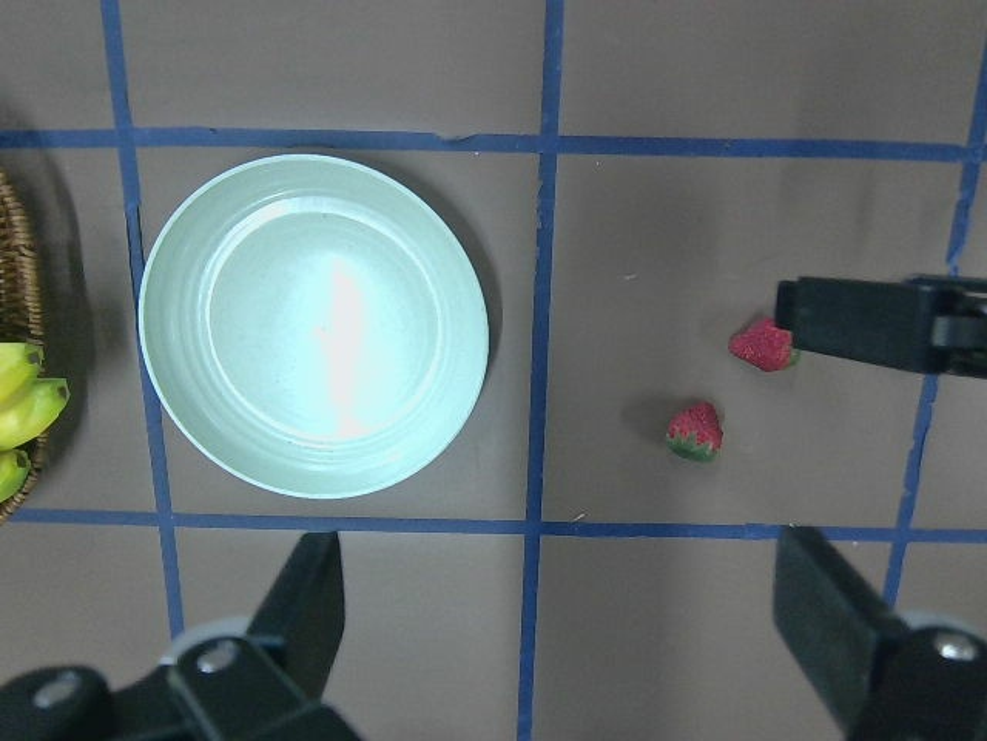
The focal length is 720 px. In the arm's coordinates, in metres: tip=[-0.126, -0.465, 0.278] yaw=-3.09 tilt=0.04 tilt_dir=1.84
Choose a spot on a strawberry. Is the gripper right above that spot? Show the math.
Strawberry: at (694, 439)
Going straight down, the gripper lands at: (531, 318)
Error right in the picture: about 0.096 m
Error up in the picture: about -0.070 m
Picture right, in the arm's axes = (cos(yaw), sin(yaw)) = (cos(-3.09), sin(-3.09)) = (-0.999, -0.052)
Picture up, in the arm's axes = (-sin(yaw), cos(yaw)) = (0.052, -0.999)
Move = error right * picture right + error up * picture up = 0.096 * (-0.999, -0.052) + (-0.070) * (0.052, -0.999) = (-0.100, 0.065) m
Goal = tip + move = (-0.126, -0.465) + (-0.100, 0.065) = (-0.226, -0.400) m
Distance to move = sqrt((-0.100)^2 + 0.065^2) = 0.119 m
Lined up (within 0.02 m)? 0.119 >= 0.02, so no
